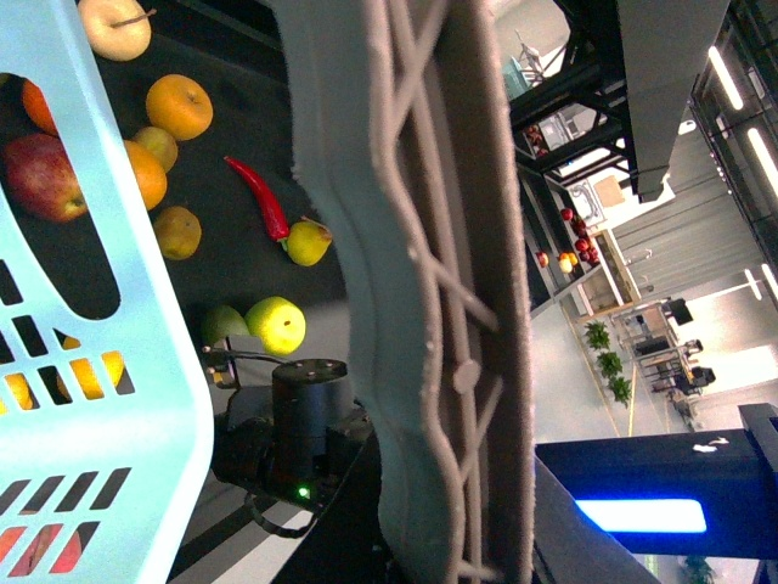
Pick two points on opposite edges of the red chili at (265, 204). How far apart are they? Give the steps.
Real size ≈ 13.4 cm
Edges: (240, 161), (284, 237)
Size in pixels = √((284 − 240)² + (237 − 161)²) = 88 px
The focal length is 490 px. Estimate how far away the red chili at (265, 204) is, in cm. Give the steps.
Distance = focal length × real size ÷ size in pixels = 490 × 13.4 ÷ 88 = 74.6 cm
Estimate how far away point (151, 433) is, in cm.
22.8
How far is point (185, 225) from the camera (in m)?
0.563
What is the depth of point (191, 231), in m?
0.570
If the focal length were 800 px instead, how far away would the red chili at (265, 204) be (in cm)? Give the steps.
Distance = focal length × real size ÷ size in pixels = 800 × 13.4 ÷ 88 = 121.8 cm
